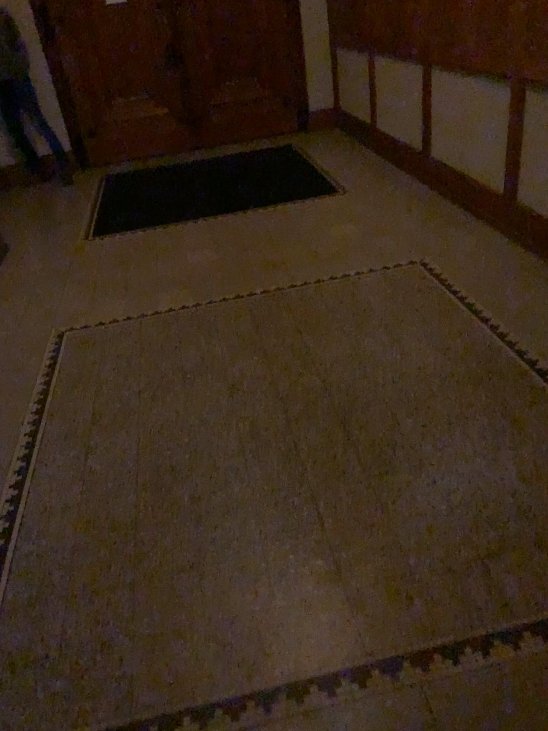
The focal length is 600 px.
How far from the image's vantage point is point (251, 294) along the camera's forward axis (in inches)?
135

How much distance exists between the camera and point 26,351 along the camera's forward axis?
3209 mm

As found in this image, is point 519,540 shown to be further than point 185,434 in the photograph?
No

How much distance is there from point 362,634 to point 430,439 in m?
0.82

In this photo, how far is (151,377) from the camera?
110 inches

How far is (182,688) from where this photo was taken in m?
1.50

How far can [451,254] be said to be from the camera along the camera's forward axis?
3.56m

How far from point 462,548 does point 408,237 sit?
2.51m

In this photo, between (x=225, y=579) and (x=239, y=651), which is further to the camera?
(x=225, y=579)

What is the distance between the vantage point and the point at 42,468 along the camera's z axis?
7.70 feet

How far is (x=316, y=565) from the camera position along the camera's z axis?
5.84ft

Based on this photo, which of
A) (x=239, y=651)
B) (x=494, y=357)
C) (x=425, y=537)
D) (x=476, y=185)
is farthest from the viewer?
(x=476, y=185)

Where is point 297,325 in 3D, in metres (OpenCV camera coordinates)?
(0.12, -0.16, 3.05)

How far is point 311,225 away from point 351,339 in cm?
166

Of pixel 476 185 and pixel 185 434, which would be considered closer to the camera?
pixel 185 434

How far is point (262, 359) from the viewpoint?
281 cm

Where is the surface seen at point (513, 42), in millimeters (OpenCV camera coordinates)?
(1276, -1666, 3195)

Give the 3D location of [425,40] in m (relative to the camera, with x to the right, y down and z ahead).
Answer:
(1.07, -2.23, 4.24)

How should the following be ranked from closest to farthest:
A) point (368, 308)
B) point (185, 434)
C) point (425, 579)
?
point (425, 579) → point (185, 434) → point (368, 308)

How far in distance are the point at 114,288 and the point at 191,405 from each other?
1507 mm

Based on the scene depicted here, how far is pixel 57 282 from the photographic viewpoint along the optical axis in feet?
13.1

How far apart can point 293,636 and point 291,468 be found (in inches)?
25.9

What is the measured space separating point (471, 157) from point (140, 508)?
3.15m
